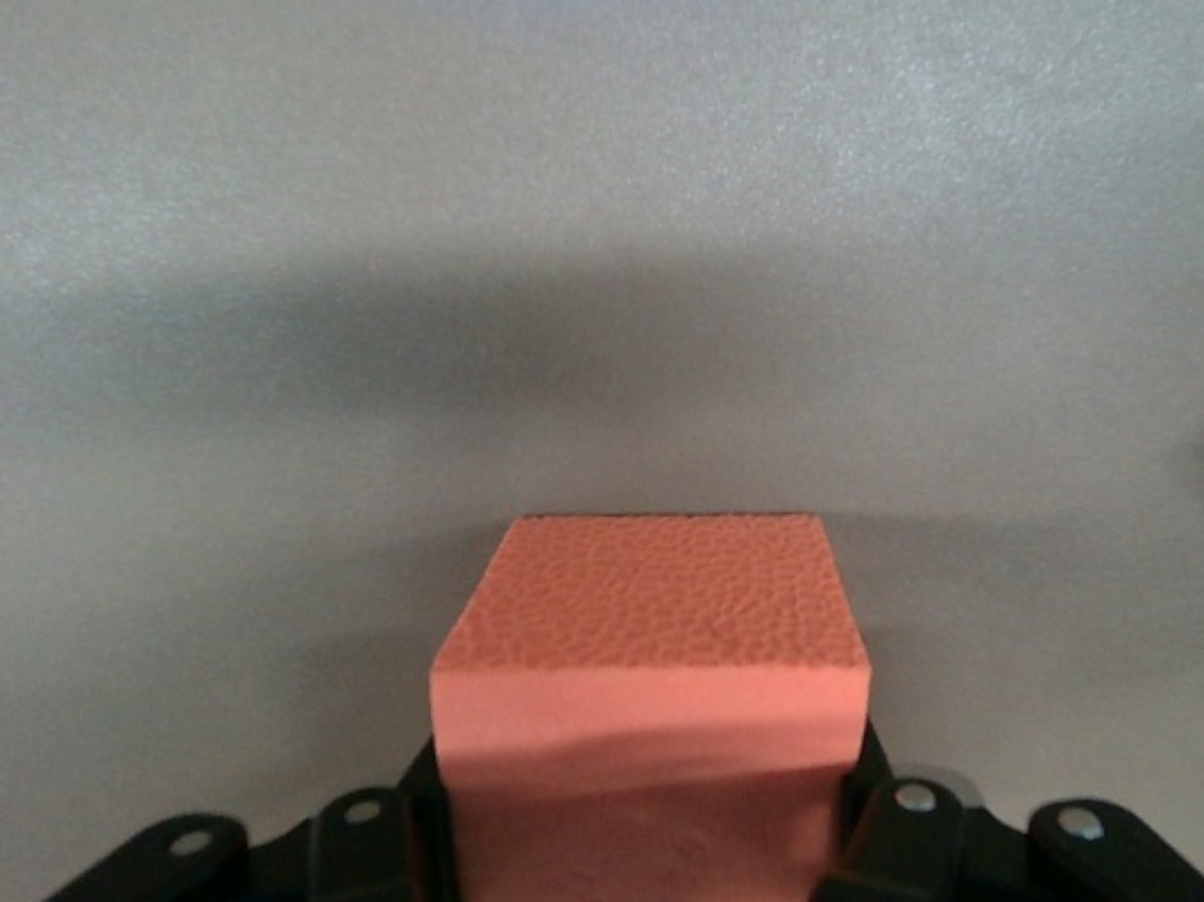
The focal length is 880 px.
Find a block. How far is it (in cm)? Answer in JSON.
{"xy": [651, 683], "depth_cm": 11.8}
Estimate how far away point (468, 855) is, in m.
0.122
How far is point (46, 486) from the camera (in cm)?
17.0
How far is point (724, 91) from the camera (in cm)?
15.8
